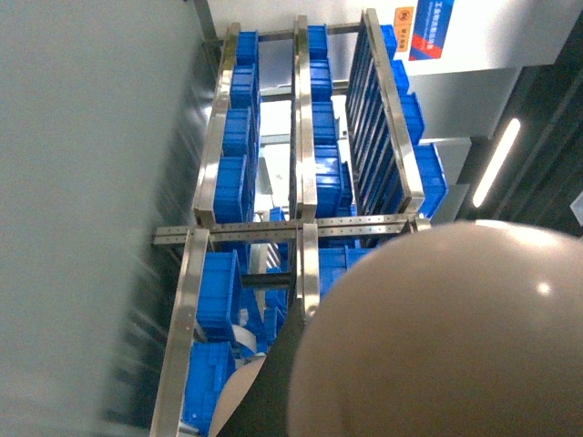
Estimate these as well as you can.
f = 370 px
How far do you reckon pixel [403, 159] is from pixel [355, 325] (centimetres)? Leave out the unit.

205.5

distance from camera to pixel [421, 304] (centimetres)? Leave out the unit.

6.5

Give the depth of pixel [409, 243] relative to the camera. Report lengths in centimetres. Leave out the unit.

7.6

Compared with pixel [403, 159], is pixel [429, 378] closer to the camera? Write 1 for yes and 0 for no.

1

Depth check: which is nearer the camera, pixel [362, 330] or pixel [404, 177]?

pixel [362, 330]

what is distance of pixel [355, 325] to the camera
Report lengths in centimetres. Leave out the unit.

6.9

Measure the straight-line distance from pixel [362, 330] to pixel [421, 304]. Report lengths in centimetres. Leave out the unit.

1.2

